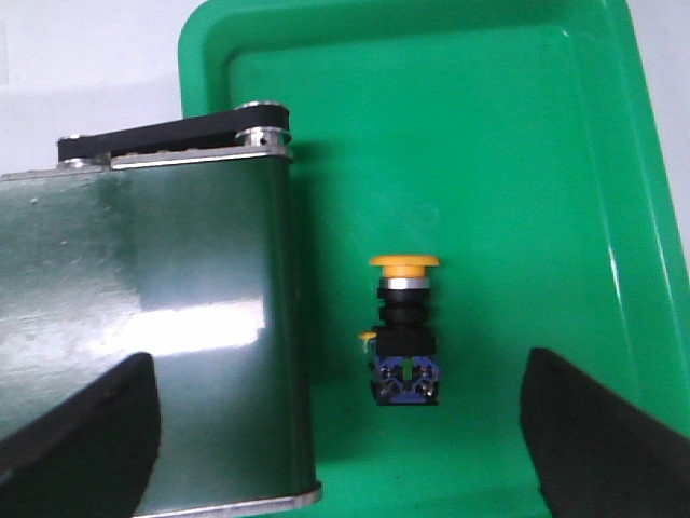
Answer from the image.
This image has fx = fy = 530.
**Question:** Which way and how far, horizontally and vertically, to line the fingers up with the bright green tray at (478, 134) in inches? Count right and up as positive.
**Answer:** +3.1, +0.8

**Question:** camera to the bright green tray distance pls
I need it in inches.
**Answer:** 13.0

